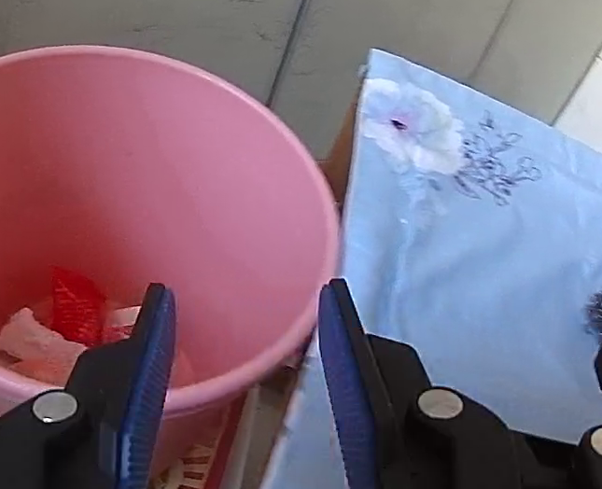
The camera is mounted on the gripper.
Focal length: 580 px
Input: From where the camera is, is pixel x=95, y=142 the more distant one compared to pixel x=601, y=134? Yes or no?
Output: no
Input: What's the camera's distance to pixel x=179, y=412, in cm? A rough figure will do. Write numbers in words.
Output: twenty centimetres
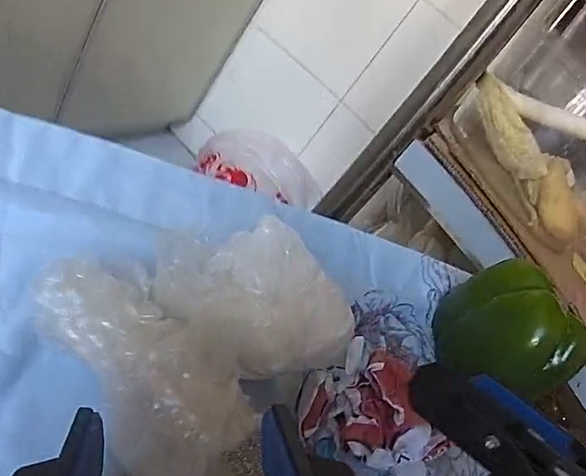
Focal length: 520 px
Input: From where the camera is, is pixel x=502, y=359 the more distant one compared to pixel x=62, y=157? Yes or no?
Output: yes
Input: What's the camera's distance to pixel x=494, y=457, in cm? A rough figure will do. Write numbers in words.
Output: fourteen centimetres
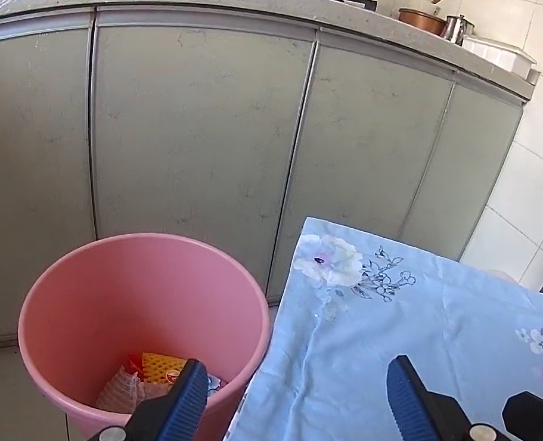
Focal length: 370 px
Input: From where the camera is, is pixel x=67, y=56 the more distant one compared to pixel x=407, y=263? Yes or no?
Output: yes
Input: What's the camera's distance to pixel x=79, y=112, in cm? A rough figure will do. Write numbers in words.
Output: fifty-four centimetres
